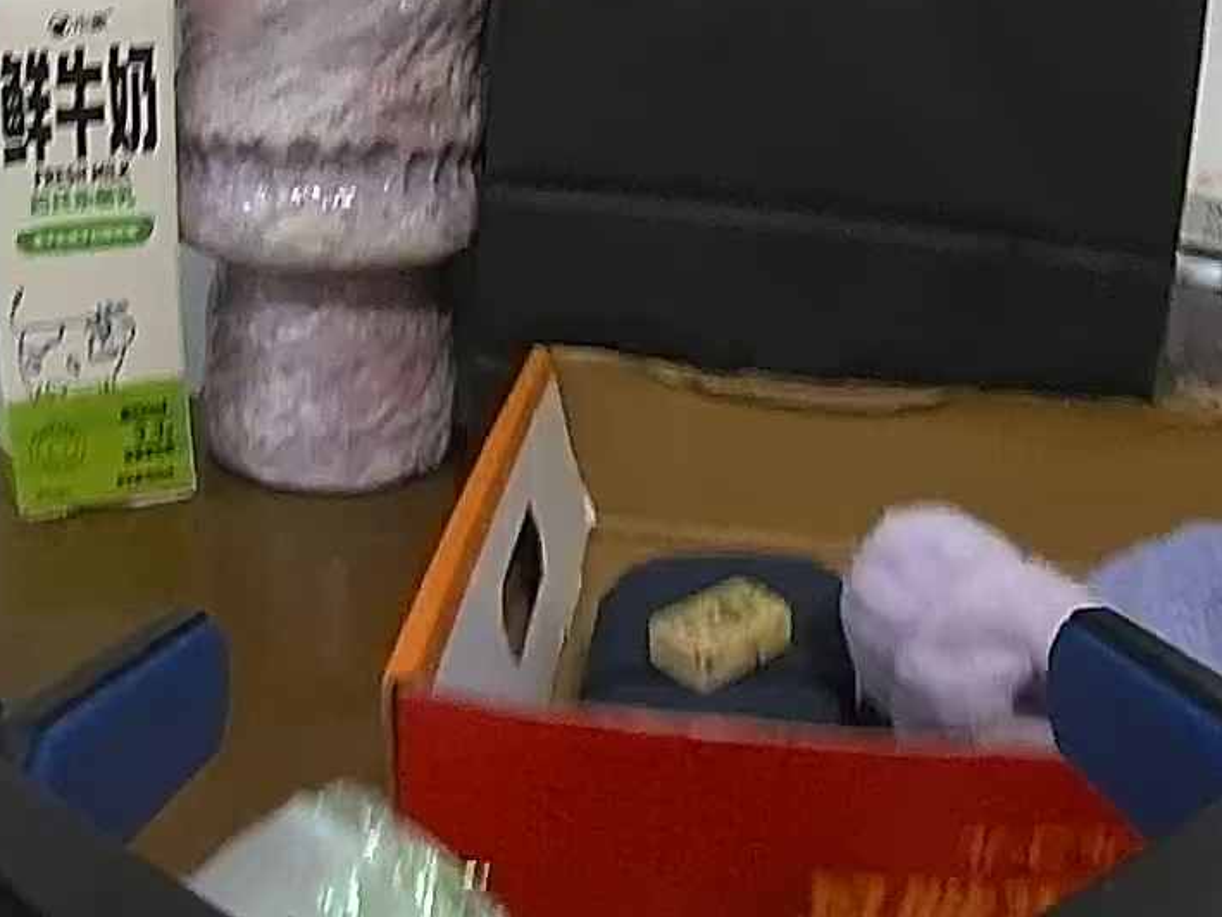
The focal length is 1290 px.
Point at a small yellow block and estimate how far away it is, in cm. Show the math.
Location: (726, 630)
Endpoints: (656, 666), (785, 601)
Apparent size = sqrt((785 - 656)**2 + (666 - 601)**2) = 144 px
Physical size ~ 3.8 cm
Distance = focal length * physical size / apparent size = 1290 * 3.8 / 144 = 34.0 cm
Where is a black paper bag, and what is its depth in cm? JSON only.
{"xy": [847, 33], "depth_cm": 43.5}
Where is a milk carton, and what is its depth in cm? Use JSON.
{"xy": [80, 205], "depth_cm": 42.2}
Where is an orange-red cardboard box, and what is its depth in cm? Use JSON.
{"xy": [752, 836], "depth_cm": 24.0}
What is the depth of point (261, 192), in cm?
44.2
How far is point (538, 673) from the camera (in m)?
0.346
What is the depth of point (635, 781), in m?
0.237
